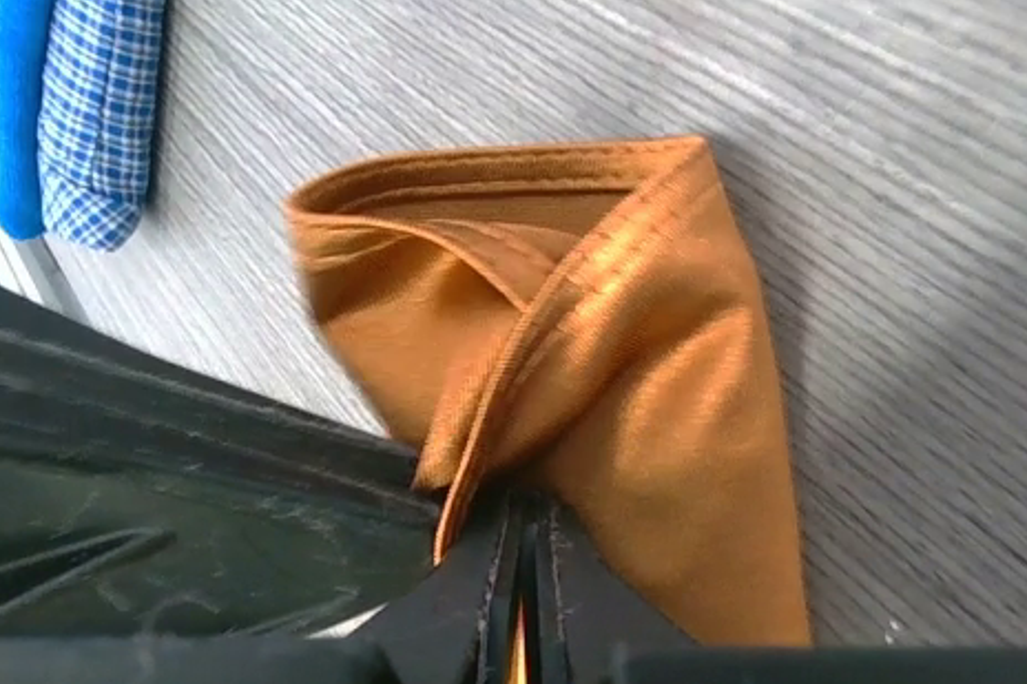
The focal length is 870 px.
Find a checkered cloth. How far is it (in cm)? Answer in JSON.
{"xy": [105, 34], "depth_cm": 26.4}
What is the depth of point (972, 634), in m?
0.11
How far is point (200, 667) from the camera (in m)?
0.03
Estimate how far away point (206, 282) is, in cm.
28.4
